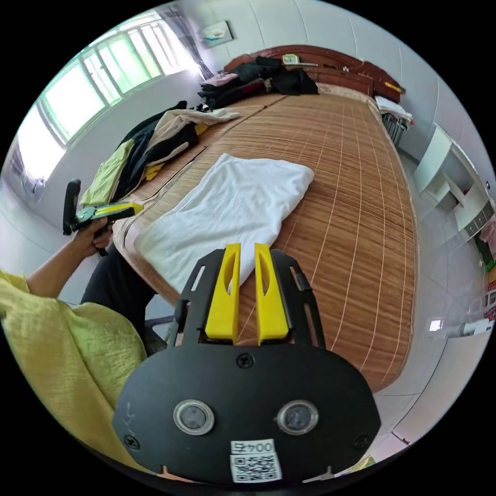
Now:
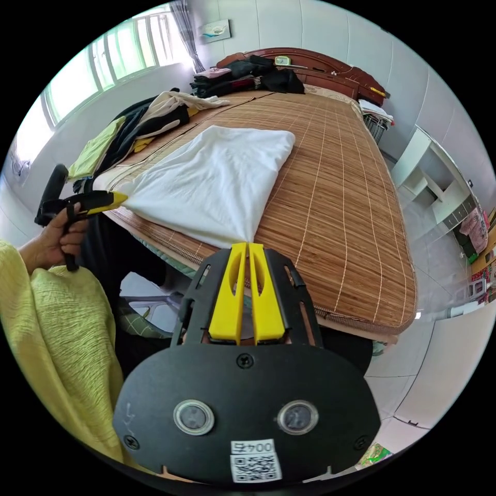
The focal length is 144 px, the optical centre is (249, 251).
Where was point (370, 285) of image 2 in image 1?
[354, 357]
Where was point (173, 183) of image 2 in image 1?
[182, 240]
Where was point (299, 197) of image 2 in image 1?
[305, 259]
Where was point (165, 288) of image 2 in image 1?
hidden
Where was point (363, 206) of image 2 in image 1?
[375, 261]
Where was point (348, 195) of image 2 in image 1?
[360, 248]
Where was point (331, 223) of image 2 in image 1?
[332, 293]
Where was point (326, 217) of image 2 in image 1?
[329, 284]
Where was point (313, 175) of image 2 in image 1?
[324, 223]
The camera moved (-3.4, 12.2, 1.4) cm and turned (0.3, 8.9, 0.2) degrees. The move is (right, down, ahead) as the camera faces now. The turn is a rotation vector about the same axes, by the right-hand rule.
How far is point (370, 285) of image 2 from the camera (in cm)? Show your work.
In image 1: (354, 357)
Lens distortion: too large to triangulate
Depth ≈ 16.6 cm
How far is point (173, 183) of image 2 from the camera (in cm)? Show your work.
In image 1: (182, 240)
Lens distortion: too large to triangulate
Depth ≈ 26.0 cm
